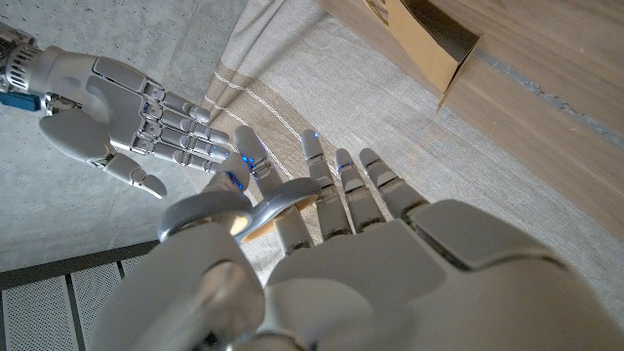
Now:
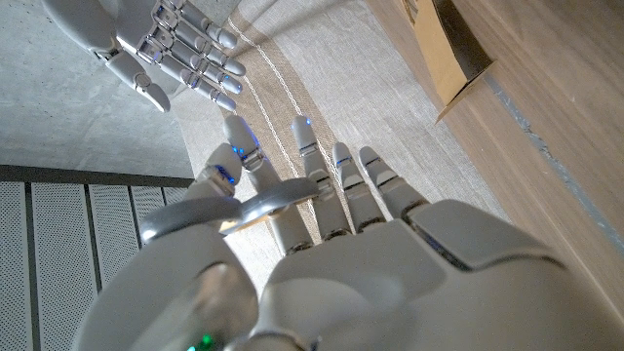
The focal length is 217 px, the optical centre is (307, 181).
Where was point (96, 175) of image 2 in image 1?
[125, 249]
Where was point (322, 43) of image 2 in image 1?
[305, 67]
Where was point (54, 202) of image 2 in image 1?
[93, 286]
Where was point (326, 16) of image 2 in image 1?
[302, 42]
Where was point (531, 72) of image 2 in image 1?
[525, 36]
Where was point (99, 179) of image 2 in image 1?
[130, 253]
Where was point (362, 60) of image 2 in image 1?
[347, 72]
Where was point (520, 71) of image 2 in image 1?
[512, 38]
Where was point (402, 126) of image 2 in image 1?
[403, 121]
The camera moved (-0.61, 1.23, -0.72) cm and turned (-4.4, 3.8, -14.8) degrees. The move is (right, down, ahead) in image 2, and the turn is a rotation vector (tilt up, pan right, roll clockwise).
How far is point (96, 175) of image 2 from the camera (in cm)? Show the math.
Match in image 1: (125, 249)
Lens distortion: small
With the camera's turn undone = (125, 249) rotated by (4.4, -3.8, 14.8) degrees = (92, 182)
Shift in y = 182 - 175 = 7 px, too small to triangulate
Depth by eye ~ 124.2 cm
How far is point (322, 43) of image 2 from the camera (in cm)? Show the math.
Match in image 1: (305, 67)
Lens distortion: small, but non-square pixels can throw off triangulation
Depth by eye ~ 66.0 cm
